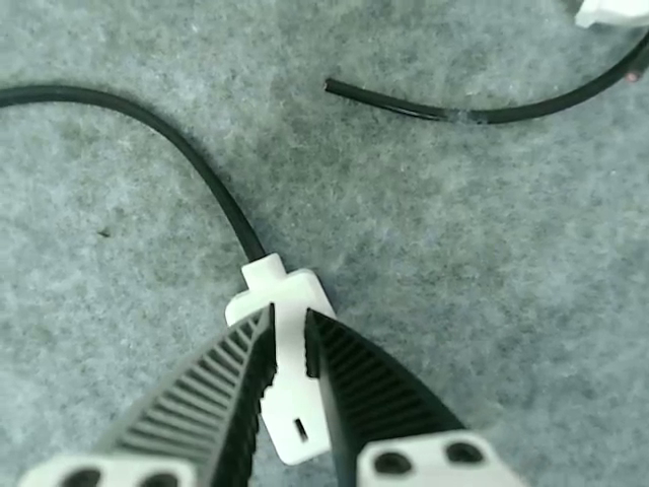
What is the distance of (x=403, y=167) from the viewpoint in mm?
131

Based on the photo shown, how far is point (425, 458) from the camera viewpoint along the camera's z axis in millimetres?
73

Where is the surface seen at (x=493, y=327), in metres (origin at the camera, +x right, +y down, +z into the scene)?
(0.053, 0.026, 0.143)

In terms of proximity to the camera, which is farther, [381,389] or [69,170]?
[69,170]

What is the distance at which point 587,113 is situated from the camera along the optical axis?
131 millimetres

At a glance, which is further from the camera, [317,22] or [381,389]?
[317,22]

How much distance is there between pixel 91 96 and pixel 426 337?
4.61 inches

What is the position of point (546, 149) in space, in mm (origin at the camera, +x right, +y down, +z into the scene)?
(64, -27, 132)

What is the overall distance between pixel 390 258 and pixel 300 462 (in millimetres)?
74

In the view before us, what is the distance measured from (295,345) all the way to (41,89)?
9.6 centimetres

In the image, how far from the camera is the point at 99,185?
127 mm

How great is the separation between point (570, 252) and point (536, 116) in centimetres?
4.2

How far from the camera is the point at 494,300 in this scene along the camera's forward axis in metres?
0.141

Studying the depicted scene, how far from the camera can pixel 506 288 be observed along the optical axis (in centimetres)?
14.1

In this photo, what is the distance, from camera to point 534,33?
0.125 m

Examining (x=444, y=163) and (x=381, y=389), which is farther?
(x=444, y=163)

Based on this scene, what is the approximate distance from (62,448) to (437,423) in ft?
0.404

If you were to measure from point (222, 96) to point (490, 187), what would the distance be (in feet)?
0.262

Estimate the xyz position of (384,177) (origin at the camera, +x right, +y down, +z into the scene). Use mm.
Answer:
(18, -19, 131)

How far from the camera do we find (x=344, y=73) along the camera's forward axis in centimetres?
12.5

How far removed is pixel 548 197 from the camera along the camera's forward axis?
0.135m
